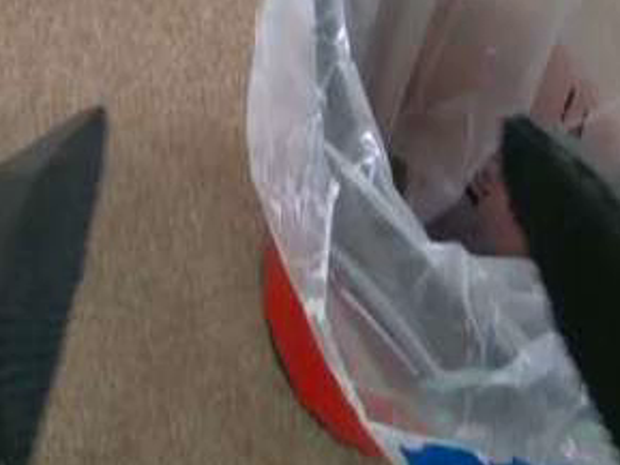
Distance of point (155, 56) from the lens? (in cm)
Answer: Roughly 54.5 centimeters.
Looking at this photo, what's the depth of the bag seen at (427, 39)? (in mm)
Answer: Maybe 382 millimeters.
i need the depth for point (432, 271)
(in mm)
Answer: It's about 241 millimeters away.
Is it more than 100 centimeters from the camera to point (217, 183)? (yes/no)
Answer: No
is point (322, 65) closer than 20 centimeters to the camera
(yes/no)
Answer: No
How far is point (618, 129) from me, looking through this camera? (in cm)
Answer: Depth: 36.3 centimeters.
